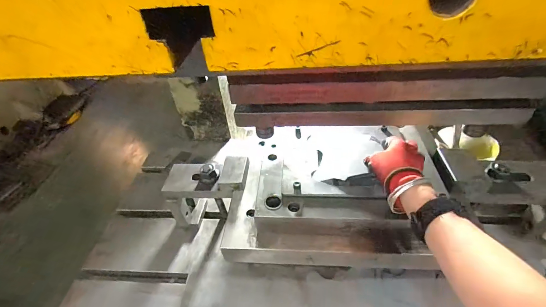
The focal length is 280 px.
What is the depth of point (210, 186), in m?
0.597
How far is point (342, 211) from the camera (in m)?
0.496
